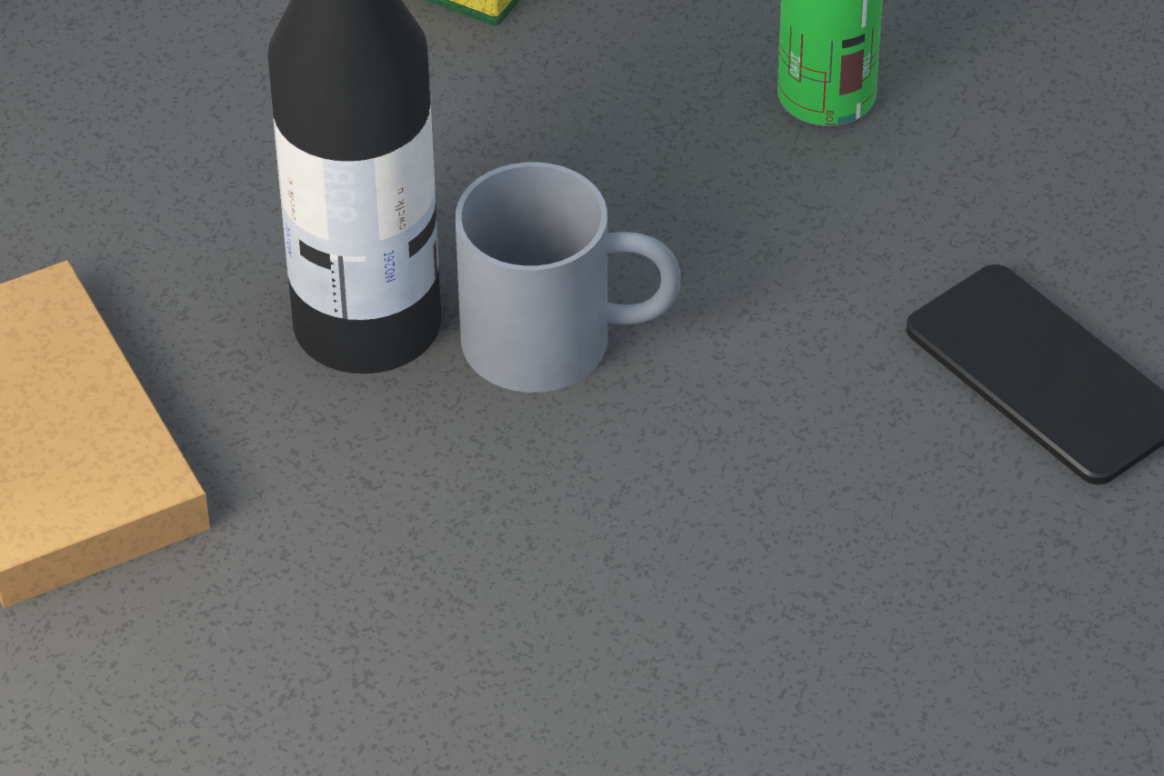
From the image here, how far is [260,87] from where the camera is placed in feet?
6.835

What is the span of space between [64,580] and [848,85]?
0.499 meters

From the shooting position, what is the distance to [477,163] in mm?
2043

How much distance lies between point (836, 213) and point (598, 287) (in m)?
0.172

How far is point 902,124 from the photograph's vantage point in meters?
2.060

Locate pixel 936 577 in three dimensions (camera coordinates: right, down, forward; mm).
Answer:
(170, 91, 1851)

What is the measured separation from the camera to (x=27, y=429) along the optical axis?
74.07 inches

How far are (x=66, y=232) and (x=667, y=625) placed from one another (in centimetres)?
40.7

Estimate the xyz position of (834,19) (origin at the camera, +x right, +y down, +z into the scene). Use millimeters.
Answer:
(131, -191, 1997)

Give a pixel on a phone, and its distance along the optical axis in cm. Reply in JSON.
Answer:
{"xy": [1043, 373], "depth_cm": 192.8}

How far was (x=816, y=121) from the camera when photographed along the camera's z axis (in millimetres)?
2052

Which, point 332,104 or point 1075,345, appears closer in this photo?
point 332,104

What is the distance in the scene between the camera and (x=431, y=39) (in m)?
2.108

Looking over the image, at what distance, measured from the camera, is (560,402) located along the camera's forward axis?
6.328 feet

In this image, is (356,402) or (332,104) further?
(356,402)

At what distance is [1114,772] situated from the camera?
1.773 meters

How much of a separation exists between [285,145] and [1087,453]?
419mm
